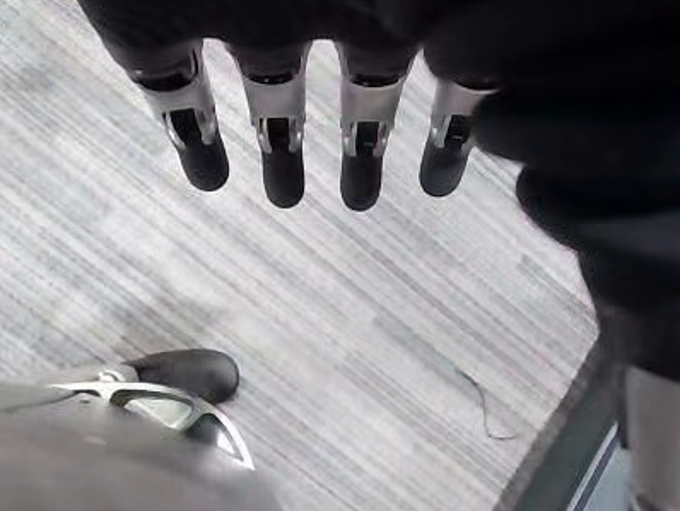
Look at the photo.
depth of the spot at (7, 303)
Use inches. The camera is 20.8 inches from the spot at (7, 303).
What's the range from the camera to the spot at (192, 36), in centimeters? That's 10.4 centimeters.
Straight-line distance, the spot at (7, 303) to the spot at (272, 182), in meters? That's roughly 0.469 meters.
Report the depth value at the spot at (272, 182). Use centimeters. Maybe 18.9 centimeters.
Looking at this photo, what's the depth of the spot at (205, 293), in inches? It's roughly 22.5 inches from the lens.
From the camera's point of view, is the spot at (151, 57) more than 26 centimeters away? No.
